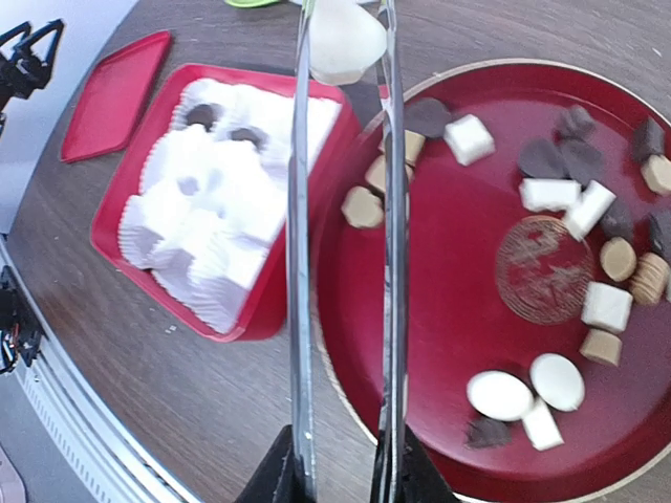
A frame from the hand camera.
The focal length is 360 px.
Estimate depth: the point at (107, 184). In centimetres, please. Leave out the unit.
35.5
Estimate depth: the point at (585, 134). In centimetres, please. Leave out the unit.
19.8
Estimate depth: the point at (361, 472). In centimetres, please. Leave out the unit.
21.3
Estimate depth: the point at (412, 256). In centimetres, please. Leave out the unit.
23.3
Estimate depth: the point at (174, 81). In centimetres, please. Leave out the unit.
27.5
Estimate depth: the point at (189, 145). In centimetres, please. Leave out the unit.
29.1
